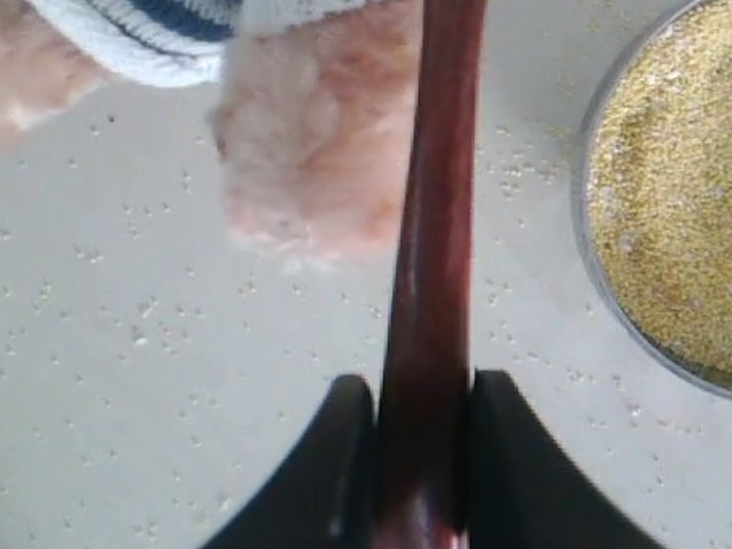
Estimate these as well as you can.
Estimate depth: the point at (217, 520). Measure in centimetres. 33.2 cm.
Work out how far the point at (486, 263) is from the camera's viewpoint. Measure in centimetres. 30.8 cm.
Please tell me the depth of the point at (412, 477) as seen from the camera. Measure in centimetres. 10.6 cm.
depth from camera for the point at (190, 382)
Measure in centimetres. 32.2 cm.
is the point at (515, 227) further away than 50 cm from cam No.
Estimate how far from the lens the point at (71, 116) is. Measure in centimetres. 30.7 cm.
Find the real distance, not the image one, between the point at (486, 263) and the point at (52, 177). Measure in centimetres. 16.9 cm.
